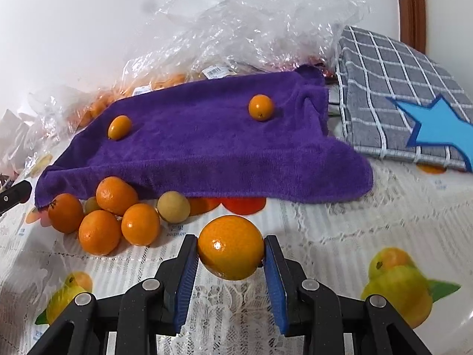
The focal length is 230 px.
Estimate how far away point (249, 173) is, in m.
0.180
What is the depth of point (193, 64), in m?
0.401
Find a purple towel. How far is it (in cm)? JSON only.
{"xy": [193, 140], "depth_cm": 26.9}
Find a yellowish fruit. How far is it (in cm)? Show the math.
Position in the image: (173, 206)
Opposite edges: (161, 195), (185, 219)
Apparent span = √((185 - 161)² + (219 - 195)²) = 34 px
True span ≈ 2.7 cm
Distance = focal length · true span / apparent span = 230 · 2.7 / 34 = 18.3 cm
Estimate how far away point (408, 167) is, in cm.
17.5
